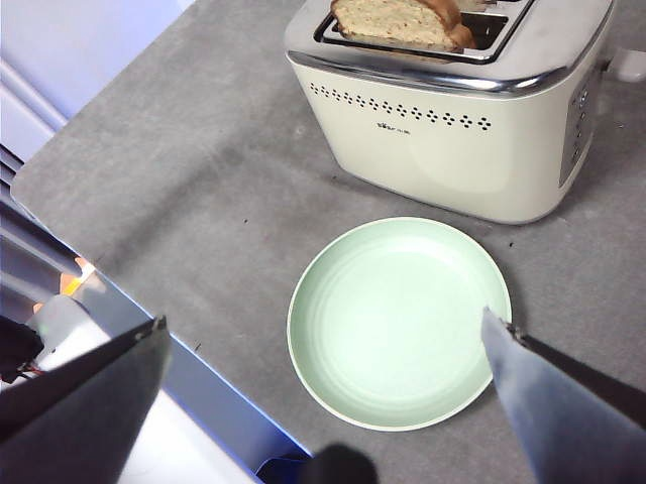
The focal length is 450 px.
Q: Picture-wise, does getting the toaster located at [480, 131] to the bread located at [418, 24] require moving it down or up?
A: up
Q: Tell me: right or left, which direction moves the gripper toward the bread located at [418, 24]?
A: right
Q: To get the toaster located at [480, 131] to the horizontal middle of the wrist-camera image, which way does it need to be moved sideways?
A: left
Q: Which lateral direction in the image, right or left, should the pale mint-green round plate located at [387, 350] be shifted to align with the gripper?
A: left
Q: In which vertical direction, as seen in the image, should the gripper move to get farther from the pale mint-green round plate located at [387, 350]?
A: up
